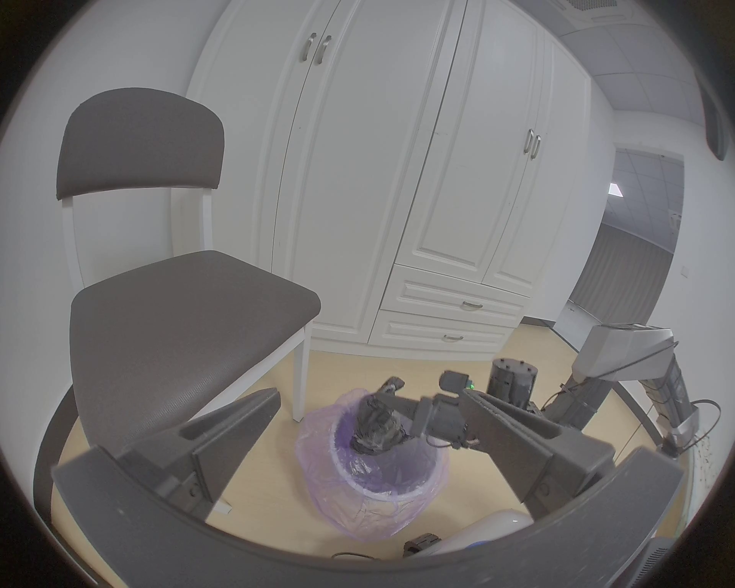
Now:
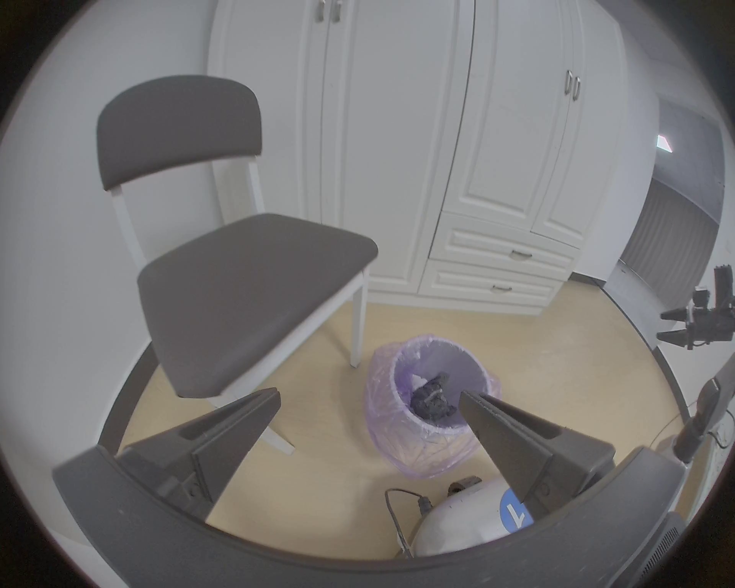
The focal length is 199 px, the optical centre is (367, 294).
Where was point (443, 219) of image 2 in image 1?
[395, 272]
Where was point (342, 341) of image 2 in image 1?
[286, 392]
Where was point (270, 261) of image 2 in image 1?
[201, 312]
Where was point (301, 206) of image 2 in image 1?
[253, 247]
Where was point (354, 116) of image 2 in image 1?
[316, 162]
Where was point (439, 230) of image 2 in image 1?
[390, 282]
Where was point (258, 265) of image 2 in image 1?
[188, 316]
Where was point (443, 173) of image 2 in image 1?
[397, 227]
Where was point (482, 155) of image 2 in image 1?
[437, 211]
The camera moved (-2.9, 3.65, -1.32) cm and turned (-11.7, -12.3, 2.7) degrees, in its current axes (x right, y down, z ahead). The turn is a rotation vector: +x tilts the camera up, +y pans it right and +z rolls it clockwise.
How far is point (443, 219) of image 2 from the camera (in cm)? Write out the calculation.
Same point in image 1: (395, 272)
Lens distortion: small
Corrected for the turn = (395, 272) rotated by (11.7, 12.3, -2.7) degrees = (441, 224)
Parallax in y = 224 - 219 = 5 px, too small to triangulate
Depth: about 62.9 cm
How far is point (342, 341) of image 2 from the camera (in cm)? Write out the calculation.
Same point in image 1: (286, 392)
Lens distortion: too large to triangulate
Depth: about 72.3 cm
